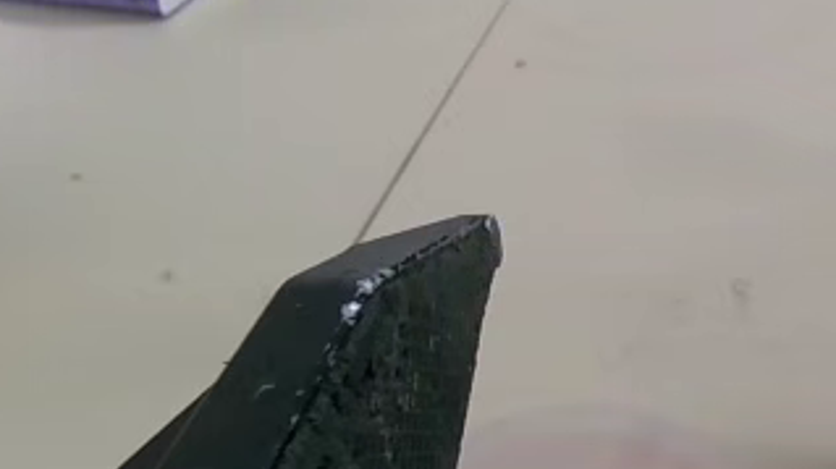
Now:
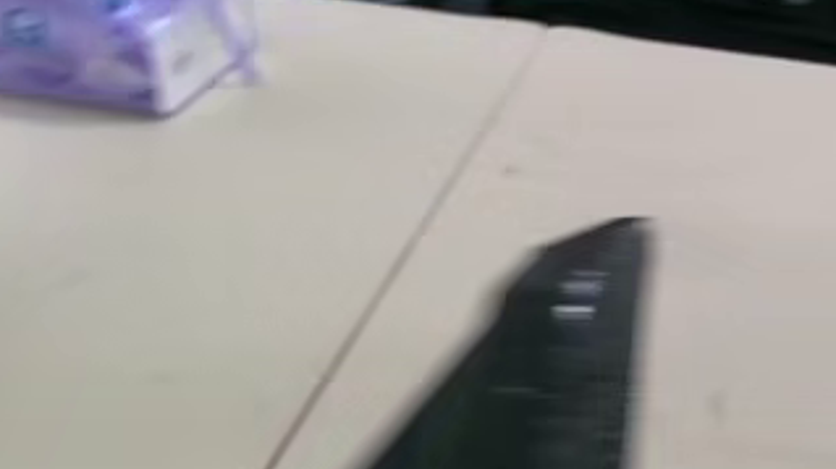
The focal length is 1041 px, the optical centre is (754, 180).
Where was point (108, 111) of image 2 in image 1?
[105, 13]
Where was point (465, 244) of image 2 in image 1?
[476, 137]
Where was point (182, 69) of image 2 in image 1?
out of view
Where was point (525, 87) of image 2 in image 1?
out of view
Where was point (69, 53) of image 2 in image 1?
out of view
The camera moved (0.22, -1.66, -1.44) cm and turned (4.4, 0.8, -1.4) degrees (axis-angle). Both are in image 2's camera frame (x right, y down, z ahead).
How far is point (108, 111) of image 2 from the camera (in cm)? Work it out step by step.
Match in image 1: (105, 13)
Lens distortion: too large to triangulate
Depth ~ 52.0 cm
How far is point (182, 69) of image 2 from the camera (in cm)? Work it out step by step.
Match in image 1: out of view, so can't triangulate
Depth ~ 52.7 cm
